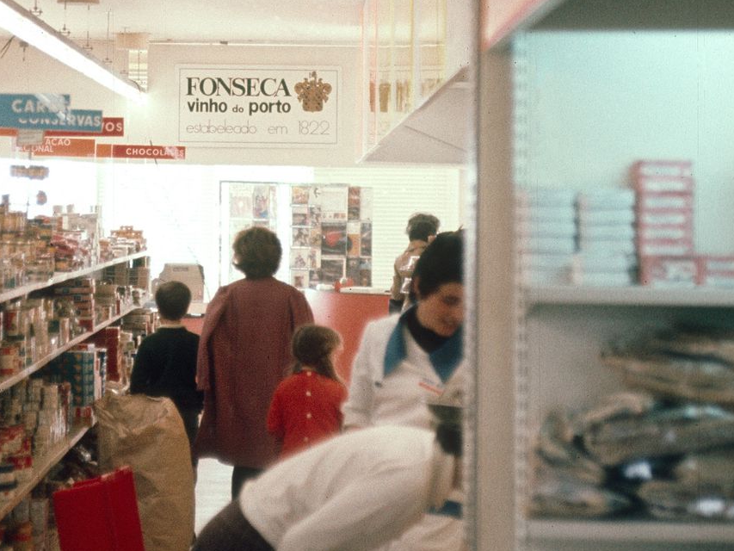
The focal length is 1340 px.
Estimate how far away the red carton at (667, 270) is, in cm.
289.1
